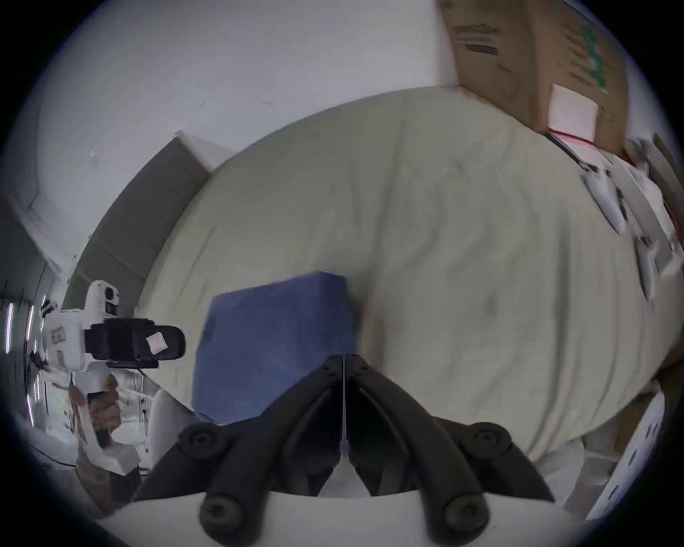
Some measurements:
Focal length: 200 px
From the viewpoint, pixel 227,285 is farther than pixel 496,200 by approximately 113 mm.
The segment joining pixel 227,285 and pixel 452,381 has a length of 379 mm.
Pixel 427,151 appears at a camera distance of 330 mm.
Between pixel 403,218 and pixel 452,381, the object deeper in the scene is pixel 403,218.
